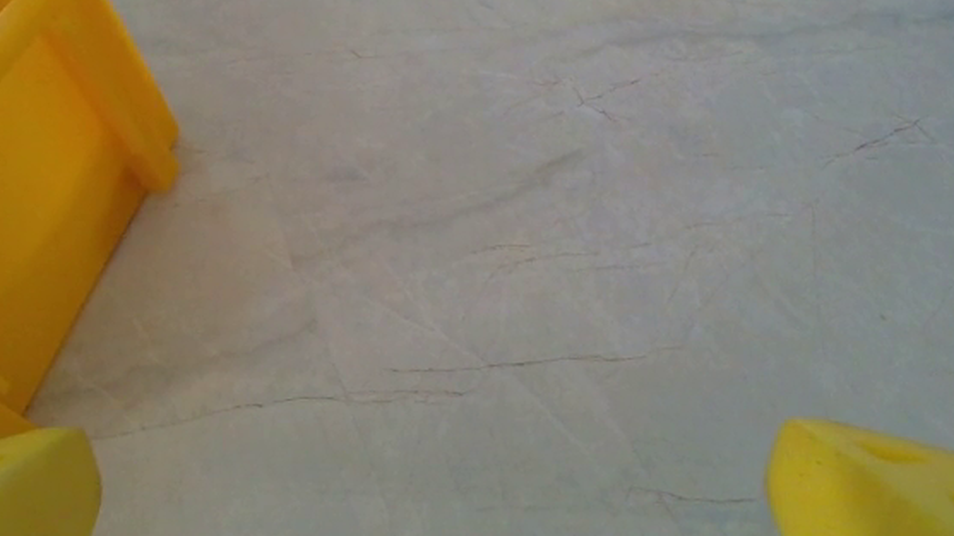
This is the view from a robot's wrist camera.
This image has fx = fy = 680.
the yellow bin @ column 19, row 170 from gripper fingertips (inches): 5
